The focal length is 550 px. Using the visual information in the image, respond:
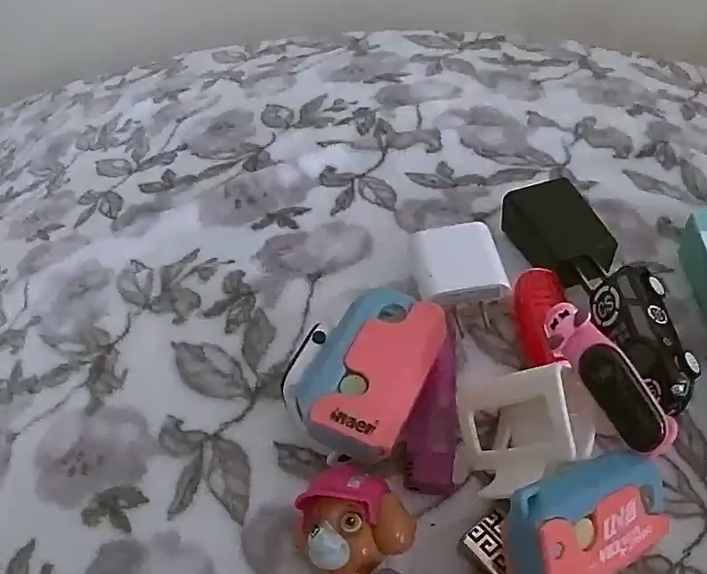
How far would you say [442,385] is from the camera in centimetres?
22.5

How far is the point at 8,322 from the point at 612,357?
0.36m

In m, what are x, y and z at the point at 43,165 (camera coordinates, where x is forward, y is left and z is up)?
(0.482, 0.303, 0.141)

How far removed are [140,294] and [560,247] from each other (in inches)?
9.14

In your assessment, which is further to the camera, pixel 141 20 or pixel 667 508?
pixel 141 20

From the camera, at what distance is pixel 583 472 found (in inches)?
6.31

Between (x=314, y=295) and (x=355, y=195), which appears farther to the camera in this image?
(x=355, y=195)

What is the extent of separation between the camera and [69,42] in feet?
2.02

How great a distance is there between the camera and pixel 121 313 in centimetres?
30.4

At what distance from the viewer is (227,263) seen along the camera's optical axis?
12.30 inches

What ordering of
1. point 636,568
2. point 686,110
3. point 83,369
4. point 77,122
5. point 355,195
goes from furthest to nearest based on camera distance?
point 77,122 > point 686,110 > point 355,195 > point 83,369 > point 636,568

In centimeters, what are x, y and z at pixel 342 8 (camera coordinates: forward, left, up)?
(53.8, 0.9, 30.6)

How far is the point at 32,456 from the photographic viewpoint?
9.69 inches

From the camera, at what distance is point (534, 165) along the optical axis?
33.1 centimetres

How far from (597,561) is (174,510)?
17.3 centimetres

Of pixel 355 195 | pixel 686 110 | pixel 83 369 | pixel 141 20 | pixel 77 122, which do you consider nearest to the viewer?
pixel 83 369

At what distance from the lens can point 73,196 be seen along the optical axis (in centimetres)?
41.8

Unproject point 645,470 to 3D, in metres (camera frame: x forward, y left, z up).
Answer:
(0.168, -0.105, -0.059)

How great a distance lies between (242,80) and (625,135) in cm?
33.4

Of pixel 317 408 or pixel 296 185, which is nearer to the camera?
pixel 317 408

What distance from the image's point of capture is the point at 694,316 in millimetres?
241

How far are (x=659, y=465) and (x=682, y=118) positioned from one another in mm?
298

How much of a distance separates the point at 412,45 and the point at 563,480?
436 millimetres
